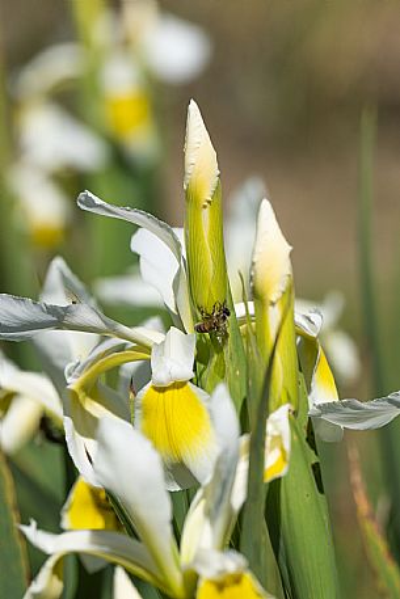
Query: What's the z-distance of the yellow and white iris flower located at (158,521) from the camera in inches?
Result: 23.3
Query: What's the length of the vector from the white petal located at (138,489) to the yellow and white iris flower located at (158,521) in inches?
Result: 0.6
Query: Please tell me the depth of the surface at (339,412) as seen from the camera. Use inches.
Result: 24.5
